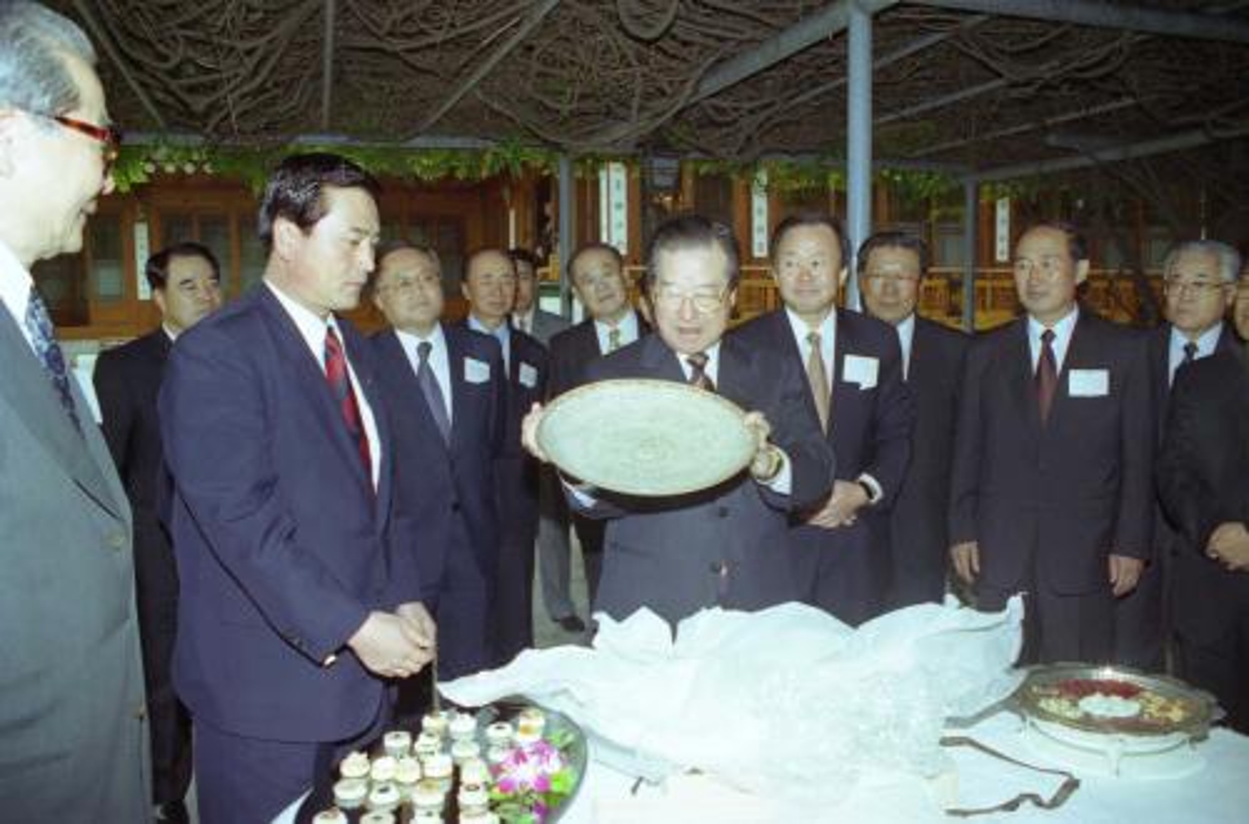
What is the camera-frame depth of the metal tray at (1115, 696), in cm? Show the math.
Edge pixels: (1013, 694), (1218, 709)
True size across the line of sight ≈ 35.4 cm
Apparent size = √((1218 - 1013)² + (709 - 694)²) = 206 px
Focal length ≈ 930 px
Depth = focal length × true size / apparent size = 930 × 35.4 / 206 = 159.8 cm
